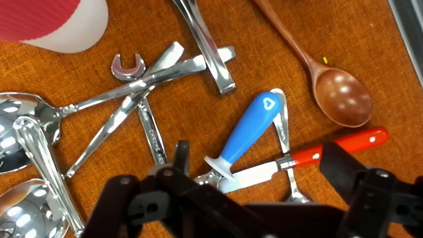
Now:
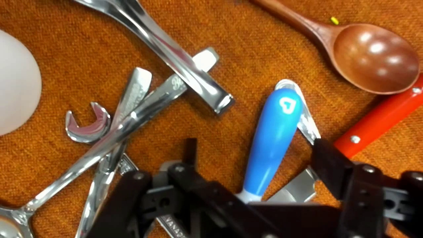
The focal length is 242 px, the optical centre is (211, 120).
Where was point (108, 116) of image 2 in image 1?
[144, 68]
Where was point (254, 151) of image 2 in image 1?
[236, 131]
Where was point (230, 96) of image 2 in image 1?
[233, 85]
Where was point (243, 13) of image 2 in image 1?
[263, 31]
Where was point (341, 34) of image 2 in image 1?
[326, 72]
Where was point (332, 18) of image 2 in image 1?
[324, 57]
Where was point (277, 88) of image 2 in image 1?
[268, 92]
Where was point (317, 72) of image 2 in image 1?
[301, 92]
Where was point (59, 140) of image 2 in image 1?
[103, 72]
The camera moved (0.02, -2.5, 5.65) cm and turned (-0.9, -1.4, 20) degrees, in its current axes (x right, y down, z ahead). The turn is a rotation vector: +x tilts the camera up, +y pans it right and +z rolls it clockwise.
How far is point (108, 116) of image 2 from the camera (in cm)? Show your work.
In image 1: (144, 68)
Lens distortion: small
Without the rotation = (144, 68) rotated by (0.9, 1.4, -20) degrees = (136, 89)
Shift in x = 136 - 108 = 28 px
Pixels from centre = 136 - 211 = -75 px
Depth = (focal length · move right - pixels from centre · move ahead) / shift = (242 · 0.02 - (-75) · 5.65) / 28 = (4.84 - (-423.75)) / 28 = 428.59 / 28 = 15.3 cm
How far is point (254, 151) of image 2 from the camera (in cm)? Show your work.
In image 1: (236, 131)
Lens distortion: small
Without the rotation = (236, 131) rotated by (0.9, 1.4, -20) degrees = (243, 117)
Shift in y = 117 - 151 = -34 px
Pixels from centre = 117 - 120 = -3 px
Depth = (focal length · move down - pixels from centre · move ahead) / shift = (242 · (-2.5) - (-3) · 5.65) / (-34) = (-605 - (-16.95)) / (-34) = -588.05 / (-34) = 17.3 cm
